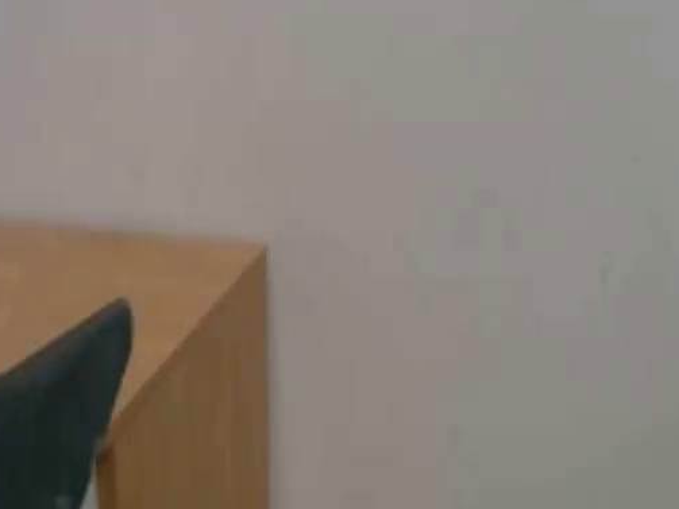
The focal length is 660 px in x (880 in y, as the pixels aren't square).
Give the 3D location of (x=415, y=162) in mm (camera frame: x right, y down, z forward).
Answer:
(79, -70, 668)

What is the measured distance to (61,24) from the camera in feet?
2.286

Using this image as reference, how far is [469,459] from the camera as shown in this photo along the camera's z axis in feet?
2.399

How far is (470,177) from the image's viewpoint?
0.662m

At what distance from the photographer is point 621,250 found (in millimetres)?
654

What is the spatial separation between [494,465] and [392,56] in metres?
0.354

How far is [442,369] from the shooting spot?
0.713 metres

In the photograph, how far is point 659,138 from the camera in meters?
0.625

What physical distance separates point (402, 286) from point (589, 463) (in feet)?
0.829

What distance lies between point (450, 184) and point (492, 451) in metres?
0.232

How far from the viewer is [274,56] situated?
667mm

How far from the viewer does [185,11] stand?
0.672 m

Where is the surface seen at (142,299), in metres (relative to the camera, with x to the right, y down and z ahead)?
(-0.166, 0.028, 0.568)

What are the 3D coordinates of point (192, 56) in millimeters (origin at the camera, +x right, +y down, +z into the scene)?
(-150, -154, 681)

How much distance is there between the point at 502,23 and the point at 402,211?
172 mm

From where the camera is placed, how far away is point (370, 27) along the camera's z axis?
64.6 centimetres

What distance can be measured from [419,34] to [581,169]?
0.191 m

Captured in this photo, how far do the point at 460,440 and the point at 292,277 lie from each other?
9.08 inches
